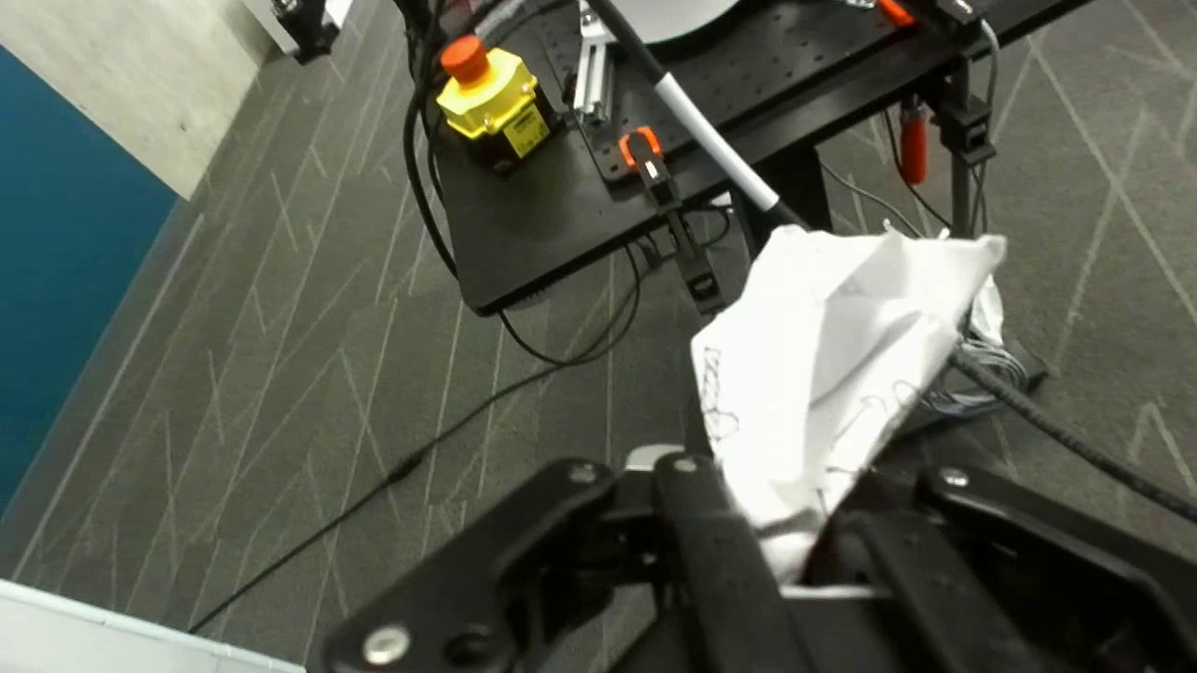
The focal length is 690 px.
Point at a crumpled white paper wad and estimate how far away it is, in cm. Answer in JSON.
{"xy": [833, 356], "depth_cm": 13.2}
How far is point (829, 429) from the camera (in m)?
0.129
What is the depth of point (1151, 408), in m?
1.002
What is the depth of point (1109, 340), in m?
1.076
